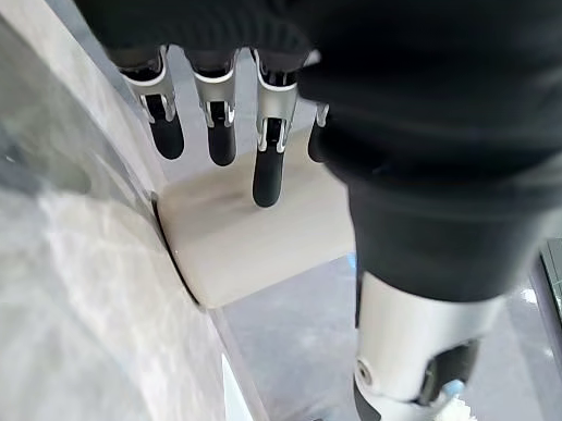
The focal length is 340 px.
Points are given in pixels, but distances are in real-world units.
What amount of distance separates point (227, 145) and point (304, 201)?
0.162ft

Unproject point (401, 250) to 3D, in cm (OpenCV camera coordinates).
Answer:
(2.2, 0.8, 6.3)

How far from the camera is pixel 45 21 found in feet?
0.423

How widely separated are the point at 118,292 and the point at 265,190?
0.309 ft

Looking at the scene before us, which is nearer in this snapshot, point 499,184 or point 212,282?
point 499,184

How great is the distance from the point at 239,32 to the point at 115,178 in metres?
0.110

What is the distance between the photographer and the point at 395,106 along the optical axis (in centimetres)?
5.3

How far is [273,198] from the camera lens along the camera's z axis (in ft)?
0.587

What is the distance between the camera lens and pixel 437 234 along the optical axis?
59 millimetres

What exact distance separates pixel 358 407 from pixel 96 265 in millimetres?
86

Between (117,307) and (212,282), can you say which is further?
(212,282)

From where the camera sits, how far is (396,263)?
65 mm

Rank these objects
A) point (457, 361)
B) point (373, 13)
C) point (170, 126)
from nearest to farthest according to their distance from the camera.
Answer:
point (373, 13), point (457, 361), point (170, 126)

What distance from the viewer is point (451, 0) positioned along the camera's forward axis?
0.142 feet

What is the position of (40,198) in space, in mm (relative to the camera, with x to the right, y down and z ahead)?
(-49, -2, 68)

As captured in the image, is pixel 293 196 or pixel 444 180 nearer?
pixel 444 180

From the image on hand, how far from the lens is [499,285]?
6.2 cm

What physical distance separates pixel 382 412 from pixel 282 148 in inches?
4.30

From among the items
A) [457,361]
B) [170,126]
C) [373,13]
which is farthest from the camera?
[170,126]

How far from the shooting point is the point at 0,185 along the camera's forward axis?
5.3 cm

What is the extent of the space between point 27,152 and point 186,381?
0.282 feet

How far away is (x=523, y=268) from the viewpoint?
0.205 ft

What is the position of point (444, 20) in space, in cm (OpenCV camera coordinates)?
(2.0, -2.3, 4.5)
